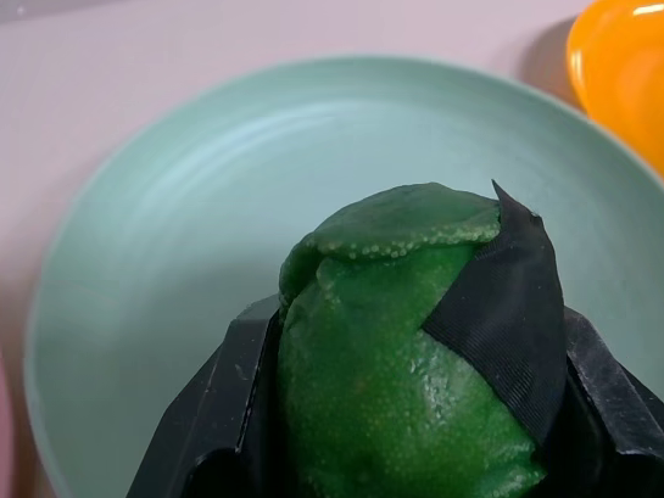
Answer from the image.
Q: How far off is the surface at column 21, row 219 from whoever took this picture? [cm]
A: 17.2 centimetres
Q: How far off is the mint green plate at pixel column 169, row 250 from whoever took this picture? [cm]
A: 15.5 centimetres
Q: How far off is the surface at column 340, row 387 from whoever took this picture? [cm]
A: 6.0 centimetres
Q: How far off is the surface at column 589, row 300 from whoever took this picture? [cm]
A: 14.8 centimetres
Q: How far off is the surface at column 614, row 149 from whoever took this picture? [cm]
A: 16.3 centimetres
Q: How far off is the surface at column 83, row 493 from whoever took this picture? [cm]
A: 10.4 centimetres
